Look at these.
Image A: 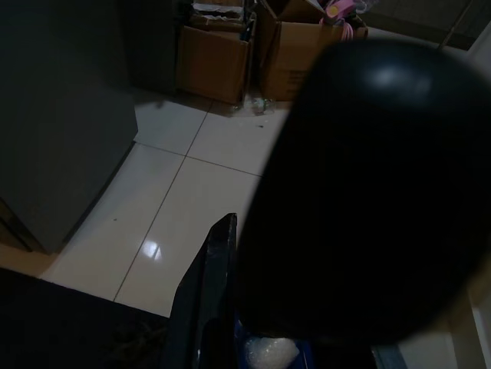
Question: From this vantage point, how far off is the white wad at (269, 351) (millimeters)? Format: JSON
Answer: {"value_mm": 553}

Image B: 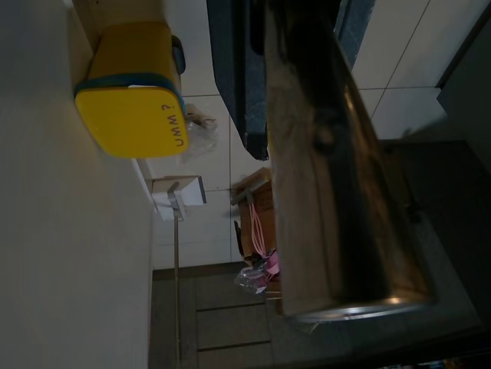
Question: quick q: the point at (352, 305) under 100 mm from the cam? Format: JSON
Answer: {"value": true}

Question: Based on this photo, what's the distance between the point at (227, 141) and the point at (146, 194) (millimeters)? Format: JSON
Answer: {"value_mm": 370}

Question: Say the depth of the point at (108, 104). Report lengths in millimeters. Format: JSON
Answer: {"value_mm": 628}

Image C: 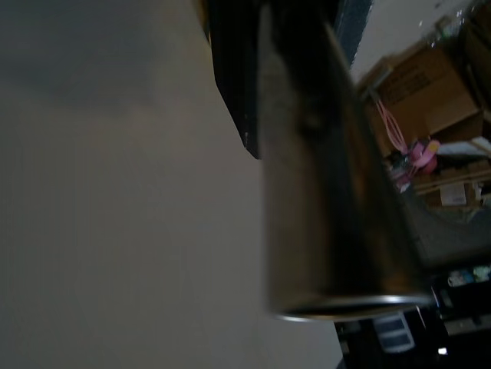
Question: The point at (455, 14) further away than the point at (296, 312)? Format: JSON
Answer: {"value": true}

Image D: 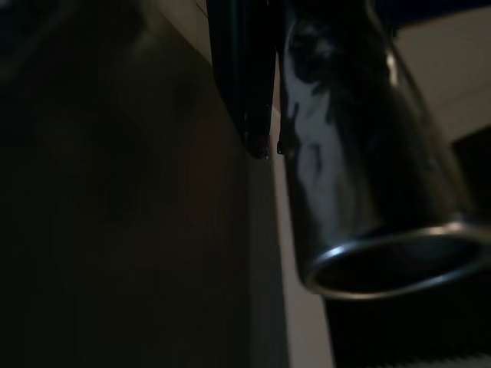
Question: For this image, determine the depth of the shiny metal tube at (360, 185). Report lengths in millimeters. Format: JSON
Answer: {"value_mm": 49}

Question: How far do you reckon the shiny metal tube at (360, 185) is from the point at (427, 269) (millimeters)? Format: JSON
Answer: {"value_mm": 21}

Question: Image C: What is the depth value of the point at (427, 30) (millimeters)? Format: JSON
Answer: {"value_mm": 1016}

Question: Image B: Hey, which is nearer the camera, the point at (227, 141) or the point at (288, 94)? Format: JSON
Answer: {"value": "point at (288, 94)"}

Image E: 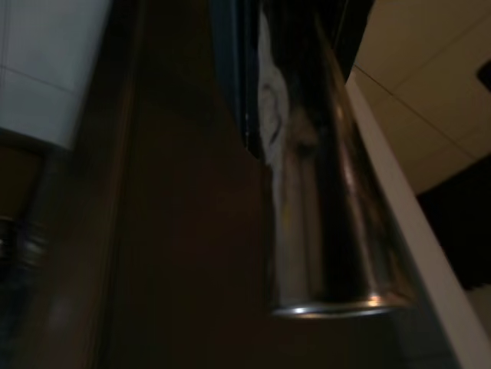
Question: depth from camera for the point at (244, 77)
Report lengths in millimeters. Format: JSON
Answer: {"value_mm": 68}

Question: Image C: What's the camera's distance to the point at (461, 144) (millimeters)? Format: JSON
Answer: {"value_mm": 1003}

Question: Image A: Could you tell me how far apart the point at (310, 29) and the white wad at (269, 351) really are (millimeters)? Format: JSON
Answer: {"value_mm": 992}

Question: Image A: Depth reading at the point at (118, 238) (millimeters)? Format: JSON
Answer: {"value_mm": 838}

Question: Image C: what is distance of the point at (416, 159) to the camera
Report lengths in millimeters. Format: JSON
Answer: {"value_mm": 1040}

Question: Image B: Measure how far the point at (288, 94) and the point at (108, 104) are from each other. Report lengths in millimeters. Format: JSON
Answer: {"value_mm": 650}

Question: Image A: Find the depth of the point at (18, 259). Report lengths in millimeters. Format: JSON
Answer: {"value_mm": 770}

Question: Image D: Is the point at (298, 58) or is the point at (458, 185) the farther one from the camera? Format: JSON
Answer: {"value": "point at (298, 58)"}

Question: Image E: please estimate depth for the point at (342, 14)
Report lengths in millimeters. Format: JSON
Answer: {"value_mm": 64}

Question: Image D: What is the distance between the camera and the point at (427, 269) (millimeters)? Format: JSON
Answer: {"value_mm": 54}

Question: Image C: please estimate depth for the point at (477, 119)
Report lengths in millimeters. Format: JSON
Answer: {"value_mm": 958}

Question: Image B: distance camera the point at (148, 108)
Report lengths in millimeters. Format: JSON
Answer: {"value_mm": 650}

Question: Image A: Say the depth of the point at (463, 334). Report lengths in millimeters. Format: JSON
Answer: {"value_mm": 755}

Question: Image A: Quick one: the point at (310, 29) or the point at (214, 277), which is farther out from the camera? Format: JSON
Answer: {"value": "point at (310, 29)"}

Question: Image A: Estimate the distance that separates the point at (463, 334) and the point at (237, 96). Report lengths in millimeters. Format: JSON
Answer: {"value_mm": 988}

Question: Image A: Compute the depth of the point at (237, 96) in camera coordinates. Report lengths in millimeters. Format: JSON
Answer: {"value_mm": 1152}

